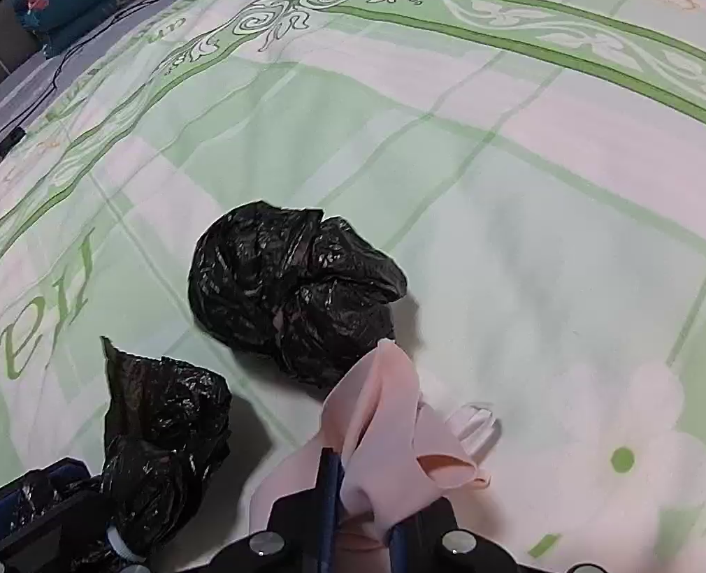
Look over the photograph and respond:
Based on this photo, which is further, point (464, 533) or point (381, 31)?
point (381, 31)

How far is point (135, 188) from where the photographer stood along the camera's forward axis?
281mm

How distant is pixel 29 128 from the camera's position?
1.688ft

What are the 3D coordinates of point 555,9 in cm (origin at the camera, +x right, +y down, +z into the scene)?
(16.1, -23.6, 27.1)

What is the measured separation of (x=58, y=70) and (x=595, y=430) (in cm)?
127.0

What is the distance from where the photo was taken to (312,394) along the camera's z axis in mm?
160

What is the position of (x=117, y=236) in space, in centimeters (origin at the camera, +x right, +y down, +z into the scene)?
(-15.7, -3.8, 25.6)

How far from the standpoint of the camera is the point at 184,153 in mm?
285

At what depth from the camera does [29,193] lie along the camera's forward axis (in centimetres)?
35.9

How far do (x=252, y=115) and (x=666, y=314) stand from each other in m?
0.275

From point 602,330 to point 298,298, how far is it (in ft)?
0.361

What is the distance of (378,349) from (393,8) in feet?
1.146

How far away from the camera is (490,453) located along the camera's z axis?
13.1cm

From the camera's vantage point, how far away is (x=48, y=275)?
0.267 metres

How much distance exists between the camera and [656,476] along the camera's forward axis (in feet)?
0.338

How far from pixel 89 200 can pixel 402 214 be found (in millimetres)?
261

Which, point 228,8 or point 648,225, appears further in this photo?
point 228,8

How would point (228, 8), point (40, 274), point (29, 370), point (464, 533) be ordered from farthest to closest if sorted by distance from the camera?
point (228, 8)
point (40, 274)
point (29, 370)
point (464, 533)

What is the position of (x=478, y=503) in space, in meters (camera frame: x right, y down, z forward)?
(0.041, 0.069, 0.122)

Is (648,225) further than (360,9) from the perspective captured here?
No

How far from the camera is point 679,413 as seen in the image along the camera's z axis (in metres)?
0.111

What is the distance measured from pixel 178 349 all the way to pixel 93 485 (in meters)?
0.077

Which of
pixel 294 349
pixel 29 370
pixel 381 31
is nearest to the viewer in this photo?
pixel 294 349
